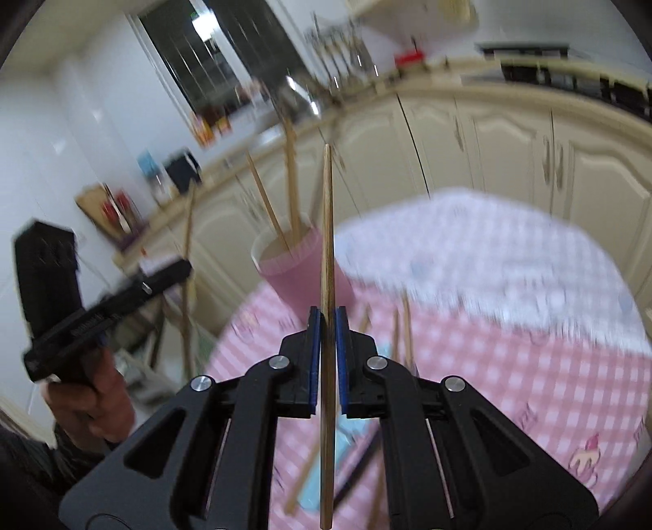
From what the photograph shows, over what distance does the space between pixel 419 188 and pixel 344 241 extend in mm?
1107

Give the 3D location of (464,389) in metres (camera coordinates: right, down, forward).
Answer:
(0.042, 0.042, 0.060)

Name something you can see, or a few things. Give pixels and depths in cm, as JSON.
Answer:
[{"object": "cup", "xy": [304, 265], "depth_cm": 24.0}]

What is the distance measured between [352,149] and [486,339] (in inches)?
42.30

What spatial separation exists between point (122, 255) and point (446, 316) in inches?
59.76

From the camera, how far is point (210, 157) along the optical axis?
1.448 metres

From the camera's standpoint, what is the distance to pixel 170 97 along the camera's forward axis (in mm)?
1139

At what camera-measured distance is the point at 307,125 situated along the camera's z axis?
3.300 feet

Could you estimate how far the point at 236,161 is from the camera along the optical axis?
3.627ft

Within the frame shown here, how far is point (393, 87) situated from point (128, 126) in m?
1.615

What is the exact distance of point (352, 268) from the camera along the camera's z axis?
1.144ft

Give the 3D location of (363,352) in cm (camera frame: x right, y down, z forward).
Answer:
(1.3, 3.7, 8.6)

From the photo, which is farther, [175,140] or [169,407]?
[175,140]

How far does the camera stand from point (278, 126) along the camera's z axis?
144.8 centimetres

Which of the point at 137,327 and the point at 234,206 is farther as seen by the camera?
the point at 234,206

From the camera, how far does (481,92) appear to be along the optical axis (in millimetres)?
555

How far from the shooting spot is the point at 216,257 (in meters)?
1.197

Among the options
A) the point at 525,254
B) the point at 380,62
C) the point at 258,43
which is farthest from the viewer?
the point at 380,62
